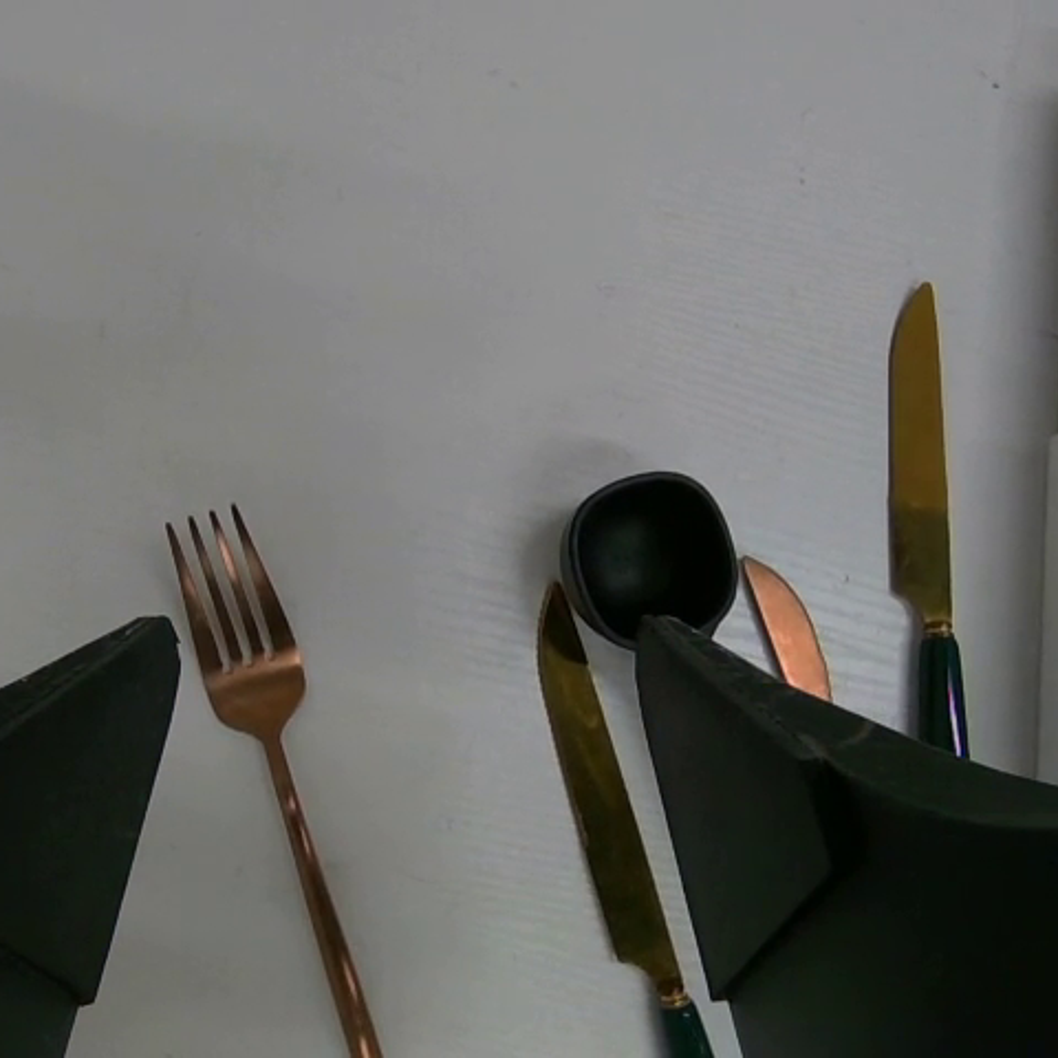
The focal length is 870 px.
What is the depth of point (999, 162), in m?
0.297
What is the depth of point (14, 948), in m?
0.093
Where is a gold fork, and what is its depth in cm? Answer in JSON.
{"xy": [254, 684], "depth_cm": 23.6}
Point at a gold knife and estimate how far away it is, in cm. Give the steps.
Pixel: (607, 825)
Edges: (579, 837), (634, 819)
Span in pixels = sqrt((634 - 579)**2 + (837 - 819)**2) = 58 px
Physical span ~ 1.6 cm
Distance = focal length * physical span / span in pixels = 870 * 1.6 / 58 = 24.0 cm
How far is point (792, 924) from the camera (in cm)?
8.4
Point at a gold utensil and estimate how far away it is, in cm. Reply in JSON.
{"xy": [787, 622], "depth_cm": 25.5}
